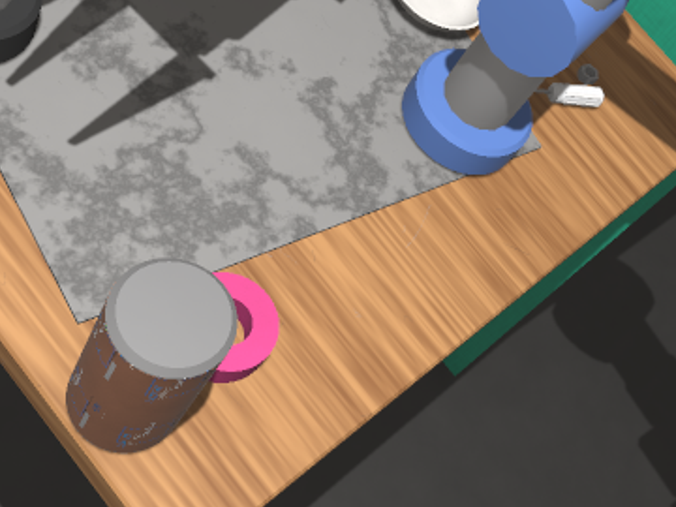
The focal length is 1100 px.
range to the screwdriver seen at (573, 94): 904 millimeters
which nearer the spot at pixel (663, 245) vs the spot at pixel (511, 102): the spot at pixel (511, 102)
estimated depth of the spot at pixel (134, 406): 593 millimeters
